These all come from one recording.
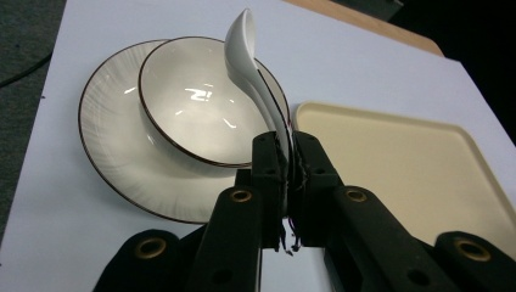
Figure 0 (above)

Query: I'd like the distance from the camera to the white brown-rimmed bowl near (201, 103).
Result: Roughly 9.7 in
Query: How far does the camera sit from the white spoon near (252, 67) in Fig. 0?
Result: Roughly 4.4 in
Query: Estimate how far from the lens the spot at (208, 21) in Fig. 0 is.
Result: Roughly 13.1 in
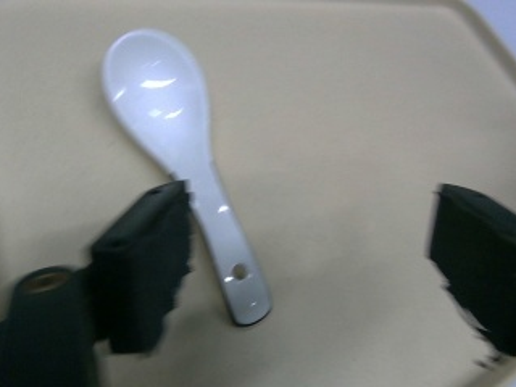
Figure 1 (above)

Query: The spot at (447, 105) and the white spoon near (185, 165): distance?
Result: Roughly 7.8 in
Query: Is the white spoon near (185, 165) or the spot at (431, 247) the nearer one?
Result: The spot at (431, 247)
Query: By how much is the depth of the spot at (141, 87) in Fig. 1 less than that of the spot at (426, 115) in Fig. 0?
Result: 11.9 in
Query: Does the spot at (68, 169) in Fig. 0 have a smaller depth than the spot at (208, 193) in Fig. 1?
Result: No
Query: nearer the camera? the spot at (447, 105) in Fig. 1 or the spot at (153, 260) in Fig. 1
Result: The spot at (153, 260) in Fig. 1
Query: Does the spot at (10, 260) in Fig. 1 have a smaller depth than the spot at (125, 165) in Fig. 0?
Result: Yes
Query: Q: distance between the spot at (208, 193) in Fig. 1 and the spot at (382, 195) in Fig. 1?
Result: Roughly 3.8 in
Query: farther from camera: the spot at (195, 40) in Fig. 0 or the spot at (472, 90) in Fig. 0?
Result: The spot at (472, 90) in Fig. 0
